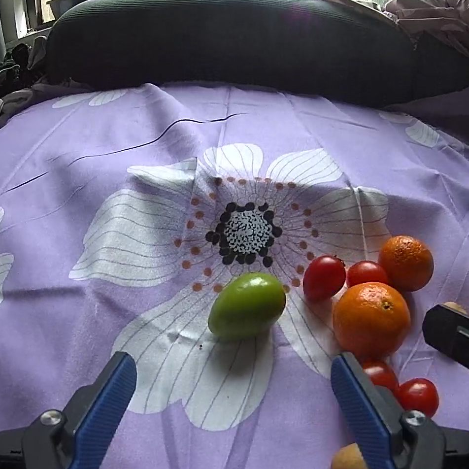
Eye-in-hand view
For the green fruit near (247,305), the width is 3.2 cm.
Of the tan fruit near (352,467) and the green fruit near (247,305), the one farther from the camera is the green fruit.
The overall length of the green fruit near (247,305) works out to 4.6 cm.
